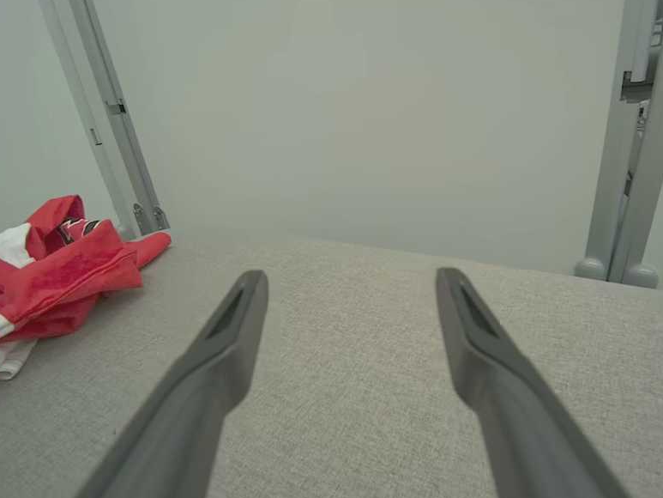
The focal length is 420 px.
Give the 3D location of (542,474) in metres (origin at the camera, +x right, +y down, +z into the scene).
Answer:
(0.031, 0.033, 0.061)

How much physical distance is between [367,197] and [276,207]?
0.711ft

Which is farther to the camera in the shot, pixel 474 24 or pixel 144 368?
pixel 474 24

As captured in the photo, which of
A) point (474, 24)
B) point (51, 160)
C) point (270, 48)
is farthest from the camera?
point (51, 160)

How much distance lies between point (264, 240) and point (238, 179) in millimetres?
434

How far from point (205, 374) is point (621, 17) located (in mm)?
613

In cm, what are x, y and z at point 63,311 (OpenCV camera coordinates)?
(-22.9, 5.3, 36.0)

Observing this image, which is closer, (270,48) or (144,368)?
(144,368)

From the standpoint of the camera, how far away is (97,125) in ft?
3.00

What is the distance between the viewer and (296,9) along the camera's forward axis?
669mm

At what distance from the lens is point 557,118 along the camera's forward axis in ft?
1.83

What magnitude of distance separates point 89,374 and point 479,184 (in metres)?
0.56

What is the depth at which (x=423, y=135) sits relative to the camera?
659mm

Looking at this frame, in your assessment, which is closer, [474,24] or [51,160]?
[474,24]

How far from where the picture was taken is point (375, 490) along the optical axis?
0.690 feet

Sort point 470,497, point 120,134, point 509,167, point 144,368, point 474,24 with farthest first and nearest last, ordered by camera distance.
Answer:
point 120,134 > point 509,167 > point 474,24 > point 144,368 > point 470,497

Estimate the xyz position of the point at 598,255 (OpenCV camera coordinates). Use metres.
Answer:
(0.391, 0.010, 0.610)

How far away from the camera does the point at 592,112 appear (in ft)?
1.75

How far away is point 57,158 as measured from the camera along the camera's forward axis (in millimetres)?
826

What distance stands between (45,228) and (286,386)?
0.32m

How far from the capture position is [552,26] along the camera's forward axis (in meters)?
0.51

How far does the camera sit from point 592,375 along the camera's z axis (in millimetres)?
256

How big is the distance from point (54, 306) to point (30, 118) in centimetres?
60.9
